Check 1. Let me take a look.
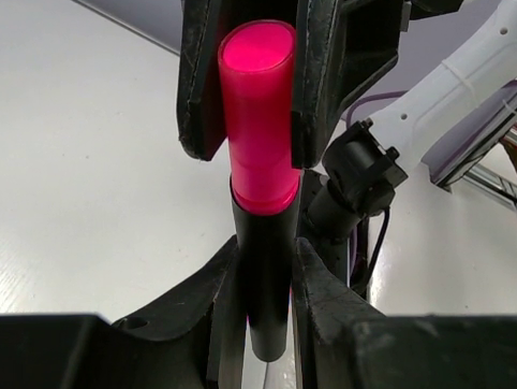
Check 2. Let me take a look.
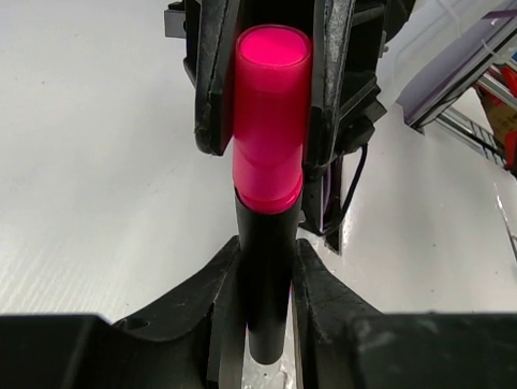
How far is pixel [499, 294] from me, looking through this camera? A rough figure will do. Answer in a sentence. It's about 60 cm away.
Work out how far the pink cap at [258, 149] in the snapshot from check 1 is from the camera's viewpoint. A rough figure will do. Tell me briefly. About 9 cm.
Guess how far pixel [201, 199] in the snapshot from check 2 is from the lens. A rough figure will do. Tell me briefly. About 43 cm.
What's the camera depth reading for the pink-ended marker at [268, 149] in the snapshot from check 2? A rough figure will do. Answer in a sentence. I'd say 9 cm.
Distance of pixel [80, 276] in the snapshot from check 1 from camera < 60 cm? yes
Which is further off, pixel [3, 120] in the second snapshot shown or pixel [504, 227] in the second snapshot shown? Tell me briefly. Looks like pixel [504, 227] in the second snapshot shown.
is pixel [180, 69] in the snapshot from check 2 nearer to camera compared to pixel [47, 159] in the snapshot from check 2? no
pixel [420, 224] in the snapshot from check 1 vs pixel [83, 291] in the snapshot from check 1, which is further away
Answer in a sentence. Pixel [420, 224] in the snapshot from check 1, it's more distant.
